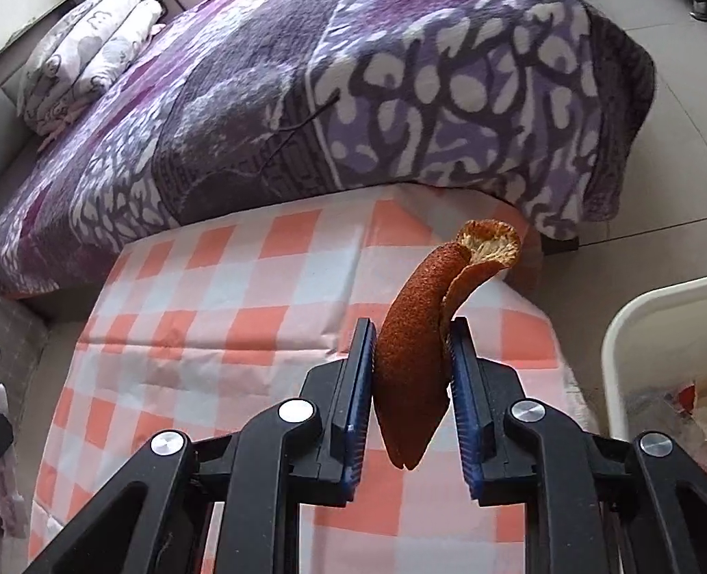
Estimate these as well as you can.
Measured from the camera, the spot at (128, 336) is 43.6 centimeters away.
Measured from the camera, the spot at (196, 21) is 119.6 centimeters away.
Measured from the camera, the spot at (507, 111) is 31.8 centimeters away.
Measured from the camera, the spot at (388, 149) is 38.9 centimeters away.
